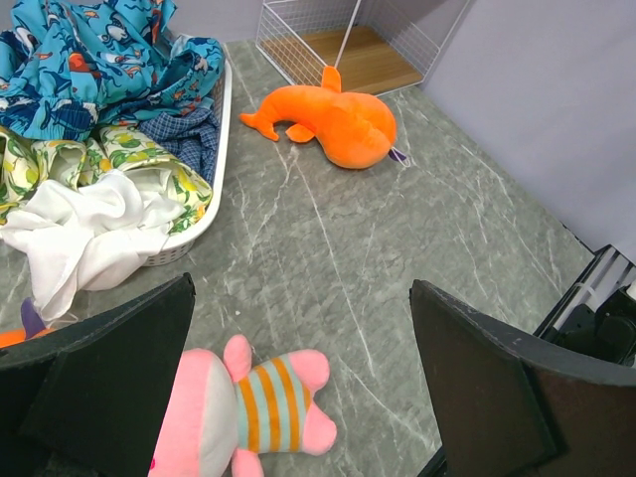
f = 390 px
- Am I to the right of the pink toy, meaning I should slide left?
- yes
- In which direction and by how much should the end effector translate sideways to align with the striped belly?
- left: 3.3 centimetres
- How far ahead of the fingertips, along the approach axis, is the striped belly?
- 3.0 centimetres
